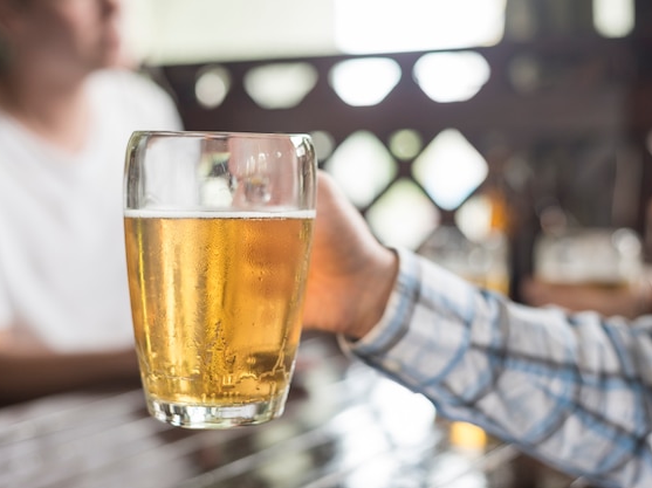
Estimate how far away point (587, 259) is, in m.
2.080
